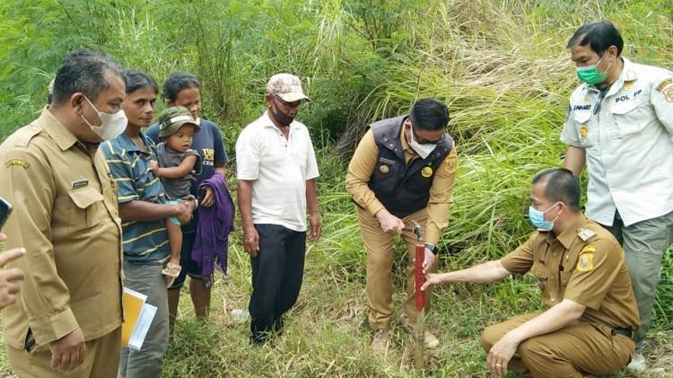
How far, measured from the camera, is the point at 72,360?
218cm

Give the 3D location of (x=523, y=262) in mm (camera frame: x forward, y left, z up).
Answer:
(3430, -1064, -418)

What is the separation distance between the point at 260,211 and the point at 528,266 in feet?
5.24

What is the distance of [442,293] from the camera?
14.1 ft

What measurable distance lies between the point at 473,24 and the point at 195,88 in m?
4.34

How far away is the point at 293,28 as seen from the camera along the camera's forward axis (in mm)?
6324

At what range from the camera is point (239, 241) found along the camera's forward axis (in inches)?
217

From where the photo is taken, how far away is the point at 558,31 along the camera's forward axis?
6.61m

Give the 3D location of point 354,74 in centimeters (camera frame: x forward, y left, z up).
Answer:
(627, -19, 119)

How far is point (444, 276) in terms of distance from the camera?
11.1 ft

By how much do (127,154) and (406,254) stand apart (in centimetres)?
238

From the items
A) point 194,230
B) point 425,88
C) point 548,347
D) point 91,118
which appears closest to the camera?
point 91,118

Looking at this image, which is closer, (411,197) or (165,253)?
(165,253)

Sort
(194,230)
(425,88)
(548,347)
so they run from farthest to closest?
(425,88) → (194,230) → (548,347)

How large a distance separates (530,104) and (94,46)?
4.29 metres

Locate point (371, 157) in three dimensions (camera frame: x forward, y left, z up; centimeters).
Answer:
(376, -22, 20)

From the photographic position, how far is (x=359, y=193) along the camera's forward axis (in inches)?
149

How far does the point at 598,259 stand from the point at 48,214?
2.48m

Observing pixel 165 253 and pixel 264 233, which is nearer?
pixel 165 253

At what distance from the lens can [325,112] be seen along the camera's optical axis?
6.50 metres

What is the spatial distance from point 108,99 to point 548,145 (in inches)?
137

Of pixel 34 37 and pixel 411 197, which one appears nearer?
pixel 411 197

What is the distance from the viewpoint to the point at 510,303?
403cm
